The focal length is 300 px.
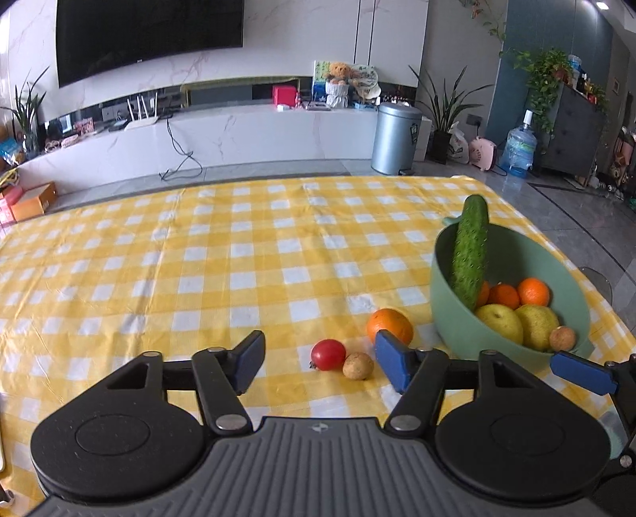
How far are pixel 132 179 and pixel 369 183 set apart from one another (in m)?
1.558

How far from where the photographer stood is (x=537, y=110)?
5.940ft

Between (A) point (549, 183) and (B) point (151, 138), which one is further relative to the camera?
(A) point (549, 183)

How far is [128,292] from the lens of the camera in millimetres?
305

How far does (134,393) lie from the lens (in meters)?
0.063

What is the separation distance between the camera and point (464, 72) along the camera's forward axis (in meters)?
1.690

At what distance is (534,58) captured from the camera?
4.918ft

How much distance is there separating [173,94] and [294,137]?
82.9cm

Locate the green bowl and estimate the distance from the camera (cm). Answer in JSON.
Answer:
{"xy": [441, 294], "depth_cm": 24.3}

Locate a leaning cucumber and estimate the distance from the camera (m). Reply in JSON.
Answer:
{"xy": [470, 254], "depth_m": 0.261}

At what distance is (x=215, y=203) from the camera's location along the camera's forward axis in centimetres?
46.5

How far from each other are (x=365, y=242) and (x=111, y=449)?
38.8 cm

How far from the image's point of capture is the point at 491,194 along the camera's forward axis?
0.590 m

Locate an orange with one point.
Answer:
(390,325)

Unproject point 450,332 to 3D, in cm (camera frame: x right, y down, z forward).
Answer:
(11.9, 6.0, 24.6)

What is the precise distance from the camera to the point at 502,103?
1910 millimetres

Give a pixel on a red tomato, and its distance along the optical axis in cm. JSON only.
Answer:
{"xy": [327, 354], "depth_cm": 24.7}

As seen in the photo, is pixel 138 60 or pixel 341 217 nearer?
pixel 341 217

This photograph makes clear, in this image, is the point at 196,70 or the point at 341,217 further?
the point at 196,70

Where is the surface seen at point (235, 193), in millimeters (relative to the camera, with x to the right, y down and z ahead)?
(-146, -127, 495)

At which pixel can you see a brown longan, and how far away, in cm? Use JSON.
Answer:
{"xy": [357, 365], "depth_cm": 23.9}

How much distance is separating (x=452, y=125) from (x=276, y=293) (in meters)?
2.100
